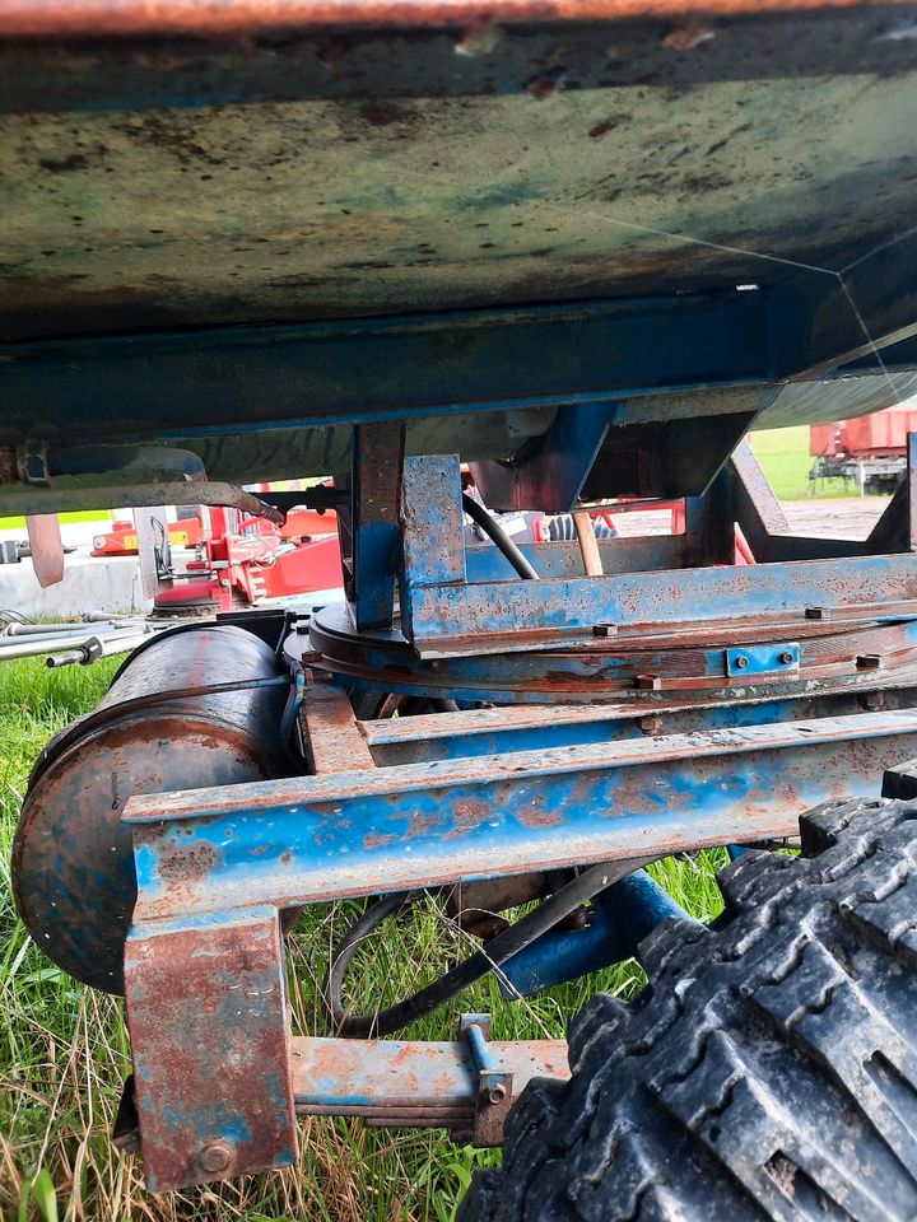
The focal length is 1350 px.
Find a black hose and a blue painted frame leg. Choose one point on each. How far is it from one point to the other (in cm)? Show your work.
Black hose: at (465, 968), depth ≈ 169.1 cm
Blue painted frame leg: at (209, 1045), depth ≈ 119.3 cm
Difference in the image plane ≈ 23.7 cm
Depth difference = 169.1 − 119.3 = 49.8 cm
Distance = √(difference in the image plane² + depth difference²) = √(23.7² + 49.8²) = 55.2 cm
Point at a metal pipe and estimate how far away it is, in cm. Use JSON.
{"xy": [596, 938], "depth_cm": 169.9}
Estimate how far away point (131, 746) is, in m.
1.595
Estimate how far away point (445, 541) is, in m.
1.578
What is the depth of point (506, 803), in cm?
130.3
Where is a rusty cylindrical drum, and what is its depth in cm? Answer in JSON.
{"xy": [125, 765], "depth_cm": 158.7}
